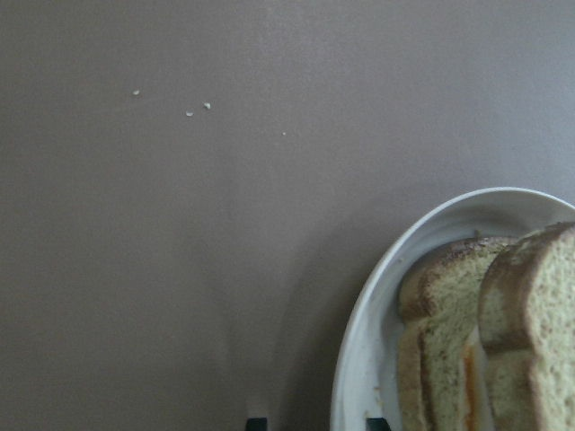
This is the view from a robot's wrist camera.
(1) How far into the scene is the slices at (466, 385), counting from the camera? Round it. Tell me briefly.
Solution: Maybe 16 centimetres.
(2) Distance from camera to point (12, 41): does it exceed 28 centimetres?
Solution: no
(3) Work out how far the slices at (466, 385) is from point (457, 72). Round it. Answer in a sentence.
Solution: It's about 16 centimetres.
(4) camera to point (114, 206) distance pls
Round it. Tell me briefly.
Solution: 16 centimetres or so.
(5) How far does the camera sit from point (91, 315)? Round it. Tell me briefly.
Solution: Close to 15 centimetres.
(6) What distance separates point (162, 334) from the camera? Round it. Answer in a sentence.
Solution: That's 15 centimetres.
